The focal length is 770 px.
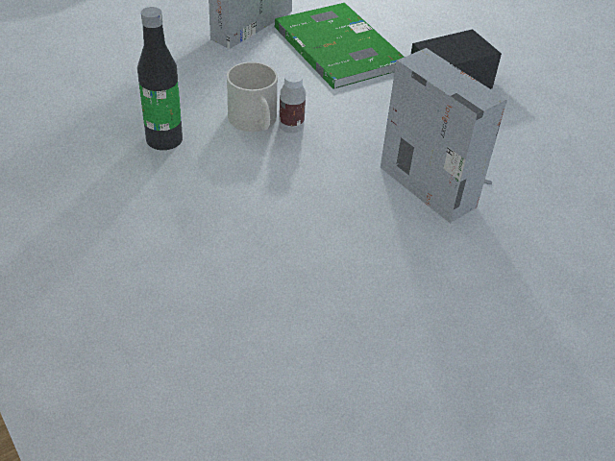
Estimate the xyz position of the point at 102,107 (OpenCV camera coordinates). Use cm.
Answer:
(-35.3, -21.2, 132.8)

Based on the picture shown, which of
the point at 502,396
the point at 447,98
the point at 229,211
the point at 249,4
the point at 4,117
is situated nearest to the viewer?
the point at 502,396

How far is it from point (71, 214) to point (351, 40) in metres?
0.65

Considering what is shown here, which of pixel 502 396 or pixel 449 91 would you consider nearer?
pixel 502 396

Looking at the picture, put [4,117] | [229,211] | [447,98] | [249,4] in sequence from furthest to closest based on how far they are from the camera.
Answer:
[249,4]
[4,117]
[229,211]
[447,98]

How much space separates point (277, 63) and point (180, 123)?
0.948 feet

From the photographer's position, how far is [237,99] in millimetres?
1261

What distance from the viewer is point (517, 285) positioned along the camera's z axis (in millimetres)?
1083

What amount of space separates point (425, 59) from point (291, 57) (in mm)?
416

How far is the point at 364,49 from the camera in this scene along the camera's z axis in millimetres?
1463

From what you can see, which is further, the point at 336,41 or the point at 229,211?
the point at 336,41

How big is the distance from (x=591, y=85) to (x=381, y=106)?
413 mm

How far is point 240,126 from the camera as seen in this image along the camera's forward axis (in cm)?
129.7

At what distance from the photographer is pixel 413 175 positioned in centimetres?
118.7

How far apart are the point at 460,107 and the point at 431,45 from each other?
374mm

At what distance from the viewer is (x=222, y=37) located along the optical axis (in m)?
1.47

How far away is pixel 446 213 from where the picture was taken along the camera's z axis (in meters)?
1.16

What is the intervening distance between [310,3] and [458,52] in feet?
1.30

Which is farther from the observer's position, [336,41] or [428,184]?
[336,41]

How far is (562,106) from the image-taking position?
139.8 centimetres

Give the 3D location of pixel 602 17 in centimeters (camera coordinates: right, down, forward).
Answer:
(62.5, -45.0, 163.4)

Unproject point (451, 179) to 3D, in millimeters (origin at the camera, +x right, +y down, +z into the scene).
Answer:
(208, -75, 1120)

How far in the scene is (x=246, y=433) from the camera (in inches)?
35.39
